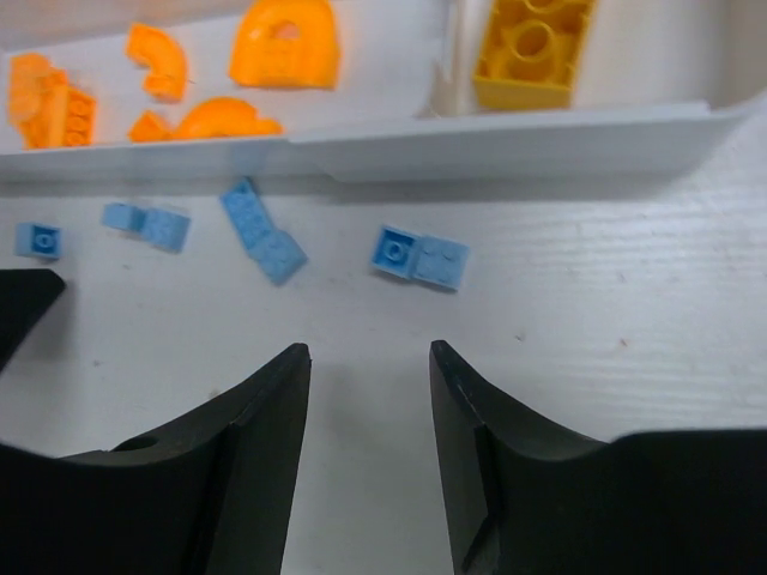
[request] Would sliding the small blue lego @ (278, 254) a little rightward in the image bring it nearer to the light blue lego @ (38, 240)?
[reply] No.
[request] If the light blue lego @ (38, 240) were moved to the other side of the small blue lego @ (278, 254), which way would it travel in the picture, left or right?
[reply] Right.
